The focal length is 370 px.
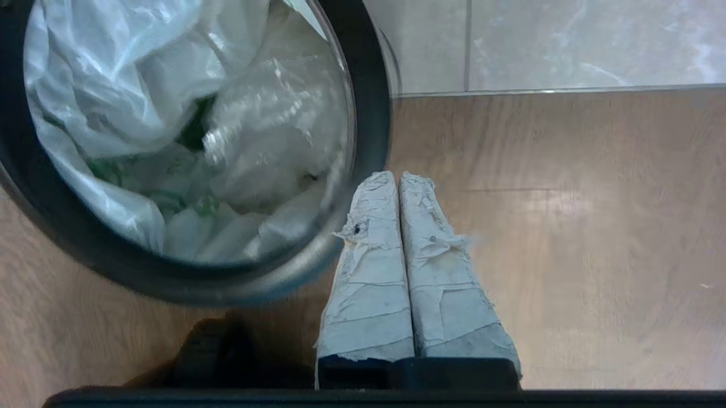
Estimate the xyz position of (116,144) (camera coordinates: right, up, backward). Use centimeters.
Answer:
(-14.9, 3.6, -21.7)

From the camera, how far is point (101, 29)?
0.179m

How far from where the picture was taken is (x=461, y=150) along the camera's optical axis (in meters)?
0.490

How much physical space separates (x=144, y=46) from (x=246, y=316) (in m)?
0.494

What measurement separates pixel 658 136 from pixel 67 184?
0.613m

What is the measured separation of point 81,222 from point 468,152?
421 mm

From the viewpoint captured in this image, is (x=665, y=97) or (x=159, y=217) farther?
(x=665, y=97)

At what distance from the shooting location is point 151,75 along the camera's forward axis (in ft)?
0.669

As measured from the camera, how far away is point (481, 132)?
0.482m

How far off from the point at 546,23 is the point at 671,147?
23.2 cm

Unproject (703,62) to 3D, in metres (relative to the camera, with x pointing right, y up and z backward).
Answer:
(0.412, 0.174, -0.443)

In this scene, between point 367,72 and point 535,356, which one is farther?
point 535,356

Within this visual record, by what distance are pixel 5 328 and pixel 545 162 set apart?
3.042 feet

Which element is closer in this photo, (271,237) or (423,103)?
(271,237)

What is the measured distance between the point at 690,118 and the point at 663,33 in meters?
0.113

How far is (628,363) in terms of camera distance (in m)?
0.566

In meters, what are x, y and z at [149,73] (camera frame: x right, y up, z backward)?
(-0.121, 0.074, -0.203)

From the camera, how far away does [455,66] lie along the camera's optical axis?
1.502 feet

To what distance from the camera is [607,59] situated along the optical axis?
0.450m

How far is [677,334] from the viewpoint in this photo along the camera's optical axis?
0.547 meters

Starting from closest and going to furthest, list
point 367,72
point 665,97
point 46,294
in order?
point 367,72 < point 665,97 < point 46,294

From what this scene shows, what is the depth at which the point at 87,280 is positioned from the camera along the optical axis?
1.961 feet

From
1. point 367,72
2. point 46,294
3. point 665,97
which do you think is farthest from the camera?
point 46,294
